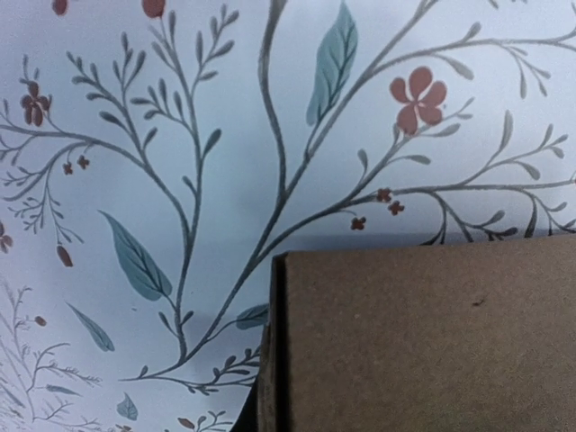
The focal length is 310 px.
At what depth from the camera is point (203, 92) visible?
0.065 metres

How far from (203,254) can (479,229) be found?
78 mm

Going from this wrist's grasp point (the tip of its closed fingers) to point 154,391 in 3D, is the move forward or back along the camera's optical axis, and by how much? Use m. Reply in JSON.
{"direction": "forward", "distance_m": 0.019}

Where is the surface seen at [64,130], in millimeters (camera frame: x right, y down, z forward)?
(-61, -22, 68)

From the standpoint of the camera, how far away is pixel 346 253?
2.95 inches

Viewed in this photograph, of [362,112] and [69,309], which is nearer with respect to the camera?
[362,112]

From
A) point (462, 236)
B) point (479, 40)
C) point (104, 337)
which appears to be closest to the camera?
point (479, 40)

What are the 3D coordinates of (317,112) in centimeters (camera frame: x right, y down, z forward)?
(0.7, -2.2, 6.6)

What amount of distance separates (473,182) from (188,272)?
0.083 metres

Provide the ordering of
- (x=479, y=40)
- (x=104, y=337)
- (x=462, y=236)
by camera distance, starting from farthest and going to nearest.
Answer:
1. (x=104, y=337)
2. (x=462, y=236)
3. (x=479, y=40)

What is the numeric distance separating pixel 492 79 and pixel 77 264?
13.3 centimetres

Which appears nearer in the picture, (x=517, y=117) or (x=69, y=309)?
(x=517, y=117)

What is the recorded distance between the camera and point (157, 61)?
62 millimetres

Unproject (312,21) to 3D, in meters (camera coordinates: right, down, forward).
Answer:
(0.006, -0.041, 0.058)

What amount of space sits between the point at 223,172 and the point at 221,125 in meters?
0.011

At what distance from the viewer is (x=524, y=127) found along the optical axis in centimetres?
6.4

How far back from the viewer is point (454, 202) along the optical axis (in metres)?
0.073

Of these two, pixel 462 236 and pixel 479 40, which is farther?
pixel 462 236

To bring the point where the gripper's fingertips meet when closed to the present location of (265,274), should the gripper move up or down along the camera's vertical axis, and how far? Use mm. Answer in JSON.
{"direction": "up", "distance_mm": 35}

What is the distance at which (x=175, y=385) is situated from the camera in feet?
0.354

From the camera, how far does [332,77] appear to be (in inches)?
2.48

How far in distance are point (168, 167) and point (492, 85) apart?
8.4 centimetres

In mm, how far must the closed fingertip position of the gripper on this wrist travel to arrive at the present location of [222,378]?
29

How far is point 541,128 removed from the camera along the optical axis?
0.064 metres

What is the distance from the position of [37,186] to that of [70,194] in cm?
1.5

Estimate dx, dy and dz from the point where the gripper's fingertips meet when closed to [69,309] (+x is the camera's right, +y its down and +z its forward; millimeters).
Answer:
(-83, -15, 2)

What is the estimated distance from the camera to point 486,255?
6.6 centimetres
